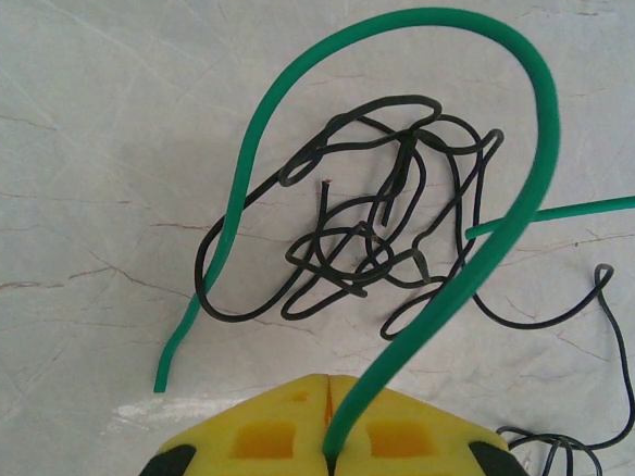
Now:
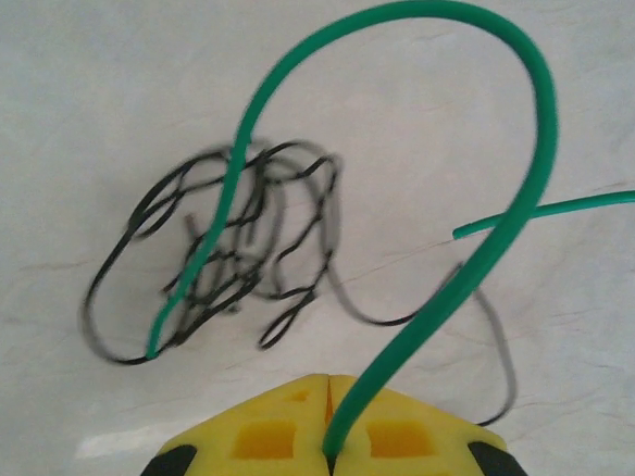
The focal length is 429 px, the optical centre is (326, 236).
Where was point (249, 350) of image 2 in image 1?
[368, 339]
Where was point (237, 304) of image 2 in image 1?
[365, 289]
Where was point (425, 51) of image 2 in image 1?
[584, 29]
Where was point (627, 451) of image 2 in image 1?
out of view
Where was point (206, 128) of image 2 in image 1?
[353, 91]
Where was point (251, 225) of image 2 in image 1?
[388, 203]
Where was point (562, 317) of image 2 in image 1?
out of view
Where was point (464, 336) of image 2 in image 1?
[583, 347]
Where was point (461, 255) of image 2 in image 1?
[592, 261]
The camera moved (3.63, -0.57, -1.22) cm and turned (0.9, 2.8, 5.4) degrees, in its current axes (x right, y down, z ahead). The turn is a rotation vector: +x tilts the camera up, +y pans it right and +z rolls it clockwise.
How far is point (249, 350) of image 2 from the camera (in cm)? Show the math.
Same point in image 1: (368, 339)
Lens distortion: small
Without the rotation = (368, 339) rotated by (-0.9, -2.8, -5.4) degrees = (357, 342)
Disparity in x = 357 - 249 = 108 px
Pixels from centre = 357 - 326 = 31 px
Depth = (focal length * move right - pixels from centre * move ahead) / disparity = (429 * 3.63 - 31 * (-1.22)) / 108 = (1557.27 - (-37.82)) / 108 = 1595.09 / 108 = 14.8 cm
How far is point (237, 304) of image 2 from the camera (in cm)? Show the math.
Same point in image 1: (365, 289)
Lens distortion: small
Without the rotation = (365, 289) rotated by (-0.9, -2.8, -5.4) degrees = (349, 293)
Disparity in x = 349 - 237 = 112 px
Pixels from centre = 349 - 326 = 23 px
Depth = (focal length * move right - pixels from centre * move ahead) / disparity = (429 * 3.63 - 23 * (-1.22)) / 112 = (1557.27 - (-28.06)) / 112 = 1585.33 / 112 = 14.2 cm
